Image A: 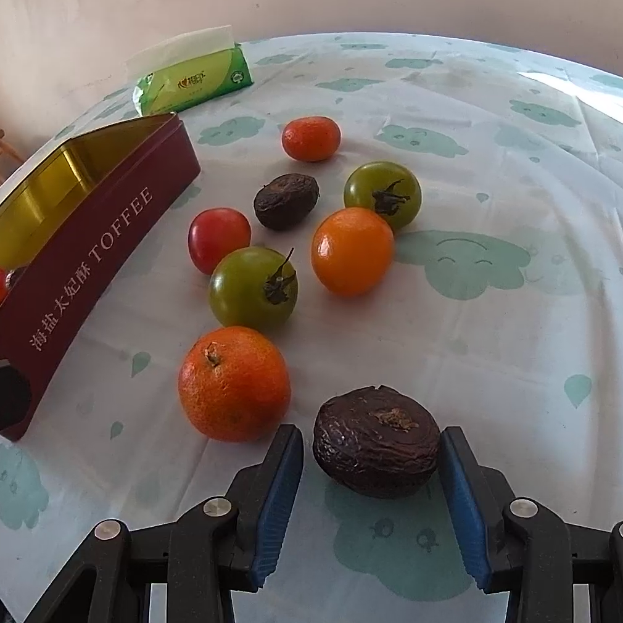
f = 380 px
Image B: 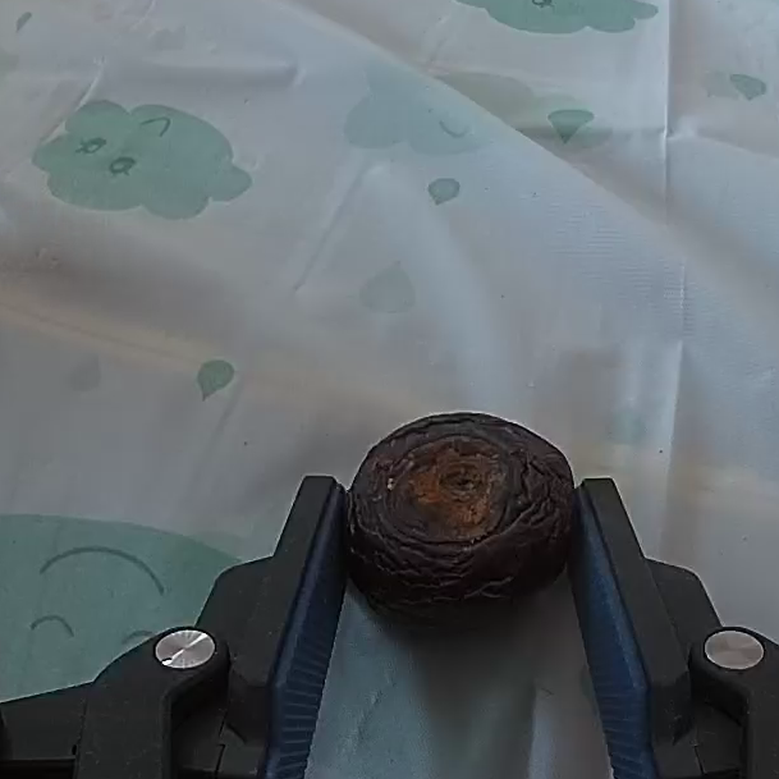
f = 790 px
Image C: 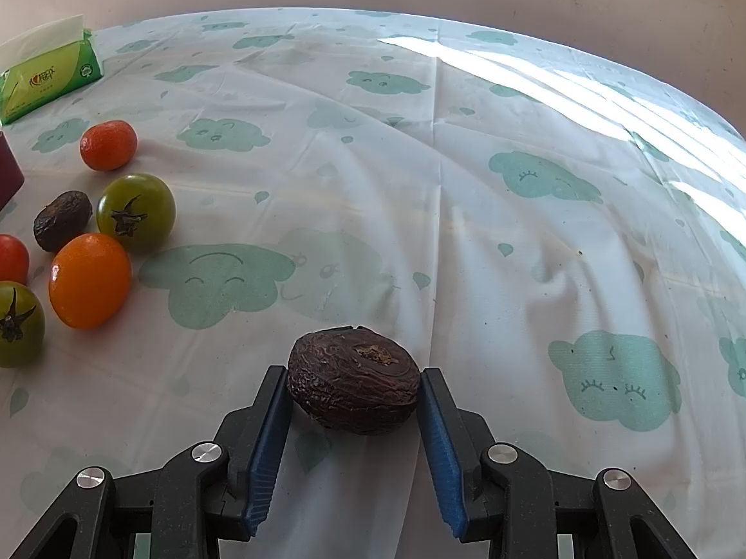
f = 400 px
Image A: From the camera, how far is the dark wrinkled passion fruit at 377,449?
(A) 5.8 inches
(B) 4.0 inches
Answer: B
